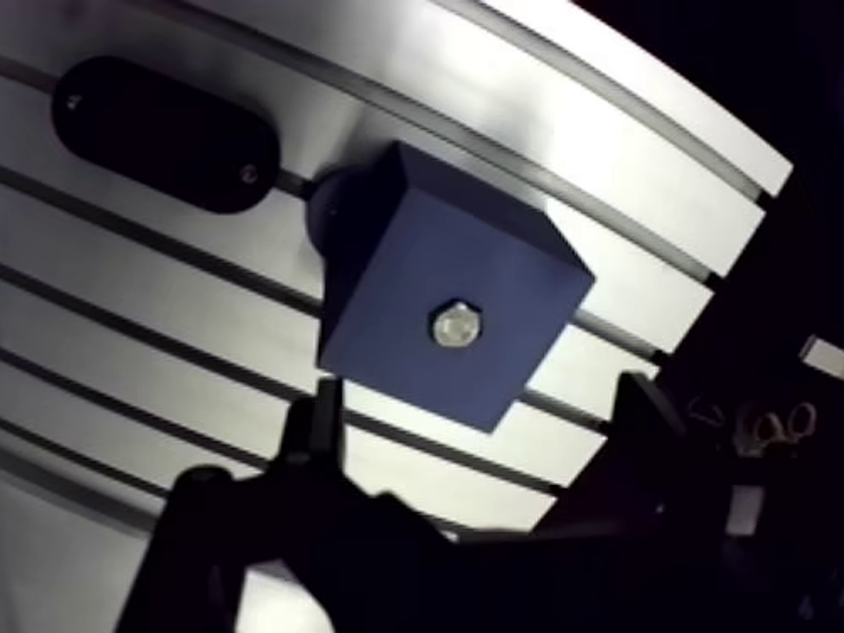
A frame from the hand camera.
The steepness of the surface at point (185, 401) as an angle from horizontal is 0°.
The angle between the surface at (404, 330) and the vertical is 89°.
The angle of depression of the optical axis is 61°.
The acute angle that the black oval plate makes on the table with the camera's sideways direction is 29°.
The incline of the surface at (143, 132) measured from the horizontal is 6°.
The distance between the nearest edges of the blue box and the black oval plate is 0.028 meters.
